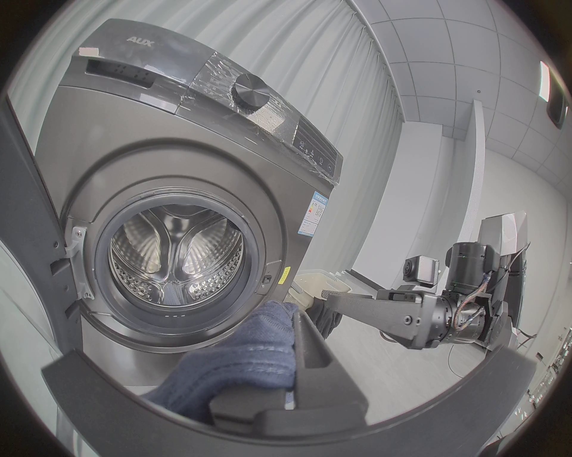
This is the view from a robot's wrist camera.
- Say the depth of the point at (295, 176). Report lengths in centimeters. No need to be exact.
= 31
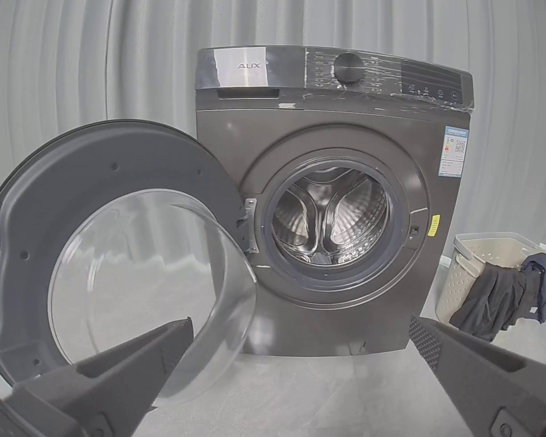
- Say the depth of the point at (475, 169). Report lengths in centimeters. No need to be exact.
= 91
